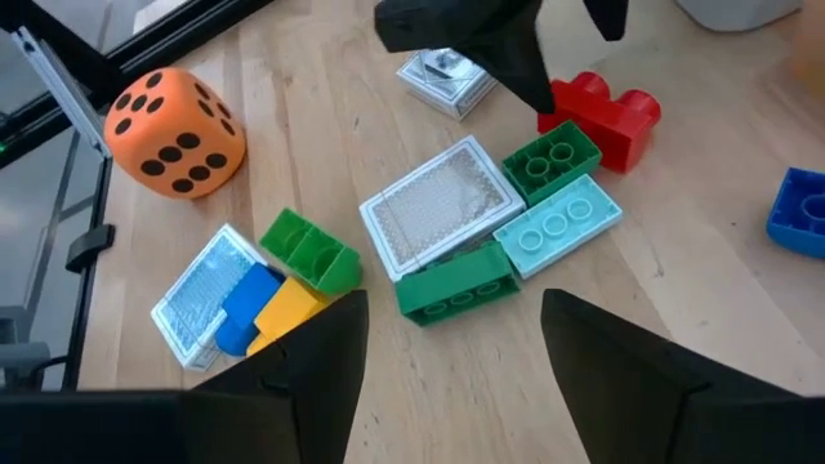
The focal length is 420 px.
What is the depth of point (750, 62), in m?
0.242
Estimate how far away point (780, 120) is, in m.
0.222
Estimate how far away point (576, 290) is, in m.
0.225
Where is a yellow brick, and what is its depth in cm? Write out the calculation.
Position in the image: (297, 303)
Opposite edges: (263, 334), (310, 288)
Span in pixels = √((310 - 263)² + (334 - 288)²) = 66 px
Physical span ≈ 4.0 cm
Depth = focal length × physical span / span in pixels = 420 × 4.0 / 66 = 25.5 cm
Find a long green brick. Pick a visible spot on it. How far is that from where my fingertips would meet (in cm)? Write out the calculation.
Where the fingertips would meet: pixel (454, 304), depth ≈ 10.9 cm
Long green brick: pixel (459, 284), depth ≈ 21.9 cm
Ahead = object depth - fingertip depth = 21.9 - 10.9 = 11.0 cm
Right of the fingertips ≈ 1.3 cm
Down from the fingertips ≈ 0.8 cm
Total distance = √(ahead² + right² + down²) = √(11.0² + 1.3² + 0.8²) = 11.1 cm
